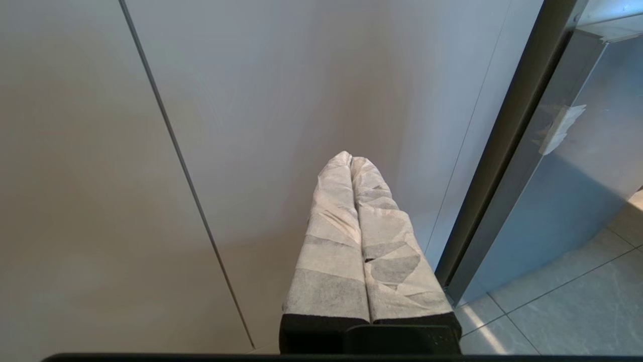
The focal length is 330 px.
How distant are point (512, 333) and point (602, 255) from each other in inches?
18.61

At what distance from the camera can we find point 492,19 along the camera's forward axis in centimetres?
44.1

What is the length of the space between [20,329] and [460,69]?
0.708 metres

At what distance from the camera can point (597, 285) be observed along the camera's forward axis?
1006 mm

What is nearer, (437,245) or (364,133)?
(364,133)

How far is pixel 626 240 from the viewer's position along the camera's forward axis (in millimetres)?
1128

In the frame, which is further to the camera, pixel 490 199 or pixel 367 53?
pixel 490 199

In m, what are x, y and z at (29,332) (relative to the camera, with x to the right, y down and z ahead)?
(-0.400, 0.204, 0.446)

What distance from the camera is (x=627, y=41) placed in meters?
0.448

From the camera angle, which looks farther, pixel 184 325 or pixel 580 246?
pixel 580 246

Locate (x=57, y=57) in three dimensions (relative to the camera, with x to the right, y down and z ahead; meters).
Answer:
(-0.219, -0.105, 0.270)

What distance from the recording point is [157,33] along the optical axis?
0.290 meters

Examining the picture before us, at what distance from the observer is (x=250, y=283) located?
0.597 meters

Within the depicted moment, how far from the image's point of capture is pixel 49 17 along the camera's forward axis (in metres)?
0.253

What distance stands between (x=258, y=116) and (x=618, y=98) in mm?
589

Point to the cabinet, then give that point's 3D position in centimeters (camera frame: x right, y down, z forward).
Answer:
(301, 90), at (-2.4, -11.0, 38.8)

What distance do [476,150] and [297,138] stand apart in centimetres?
38.7

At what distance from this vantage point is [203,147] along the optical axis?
0.381m
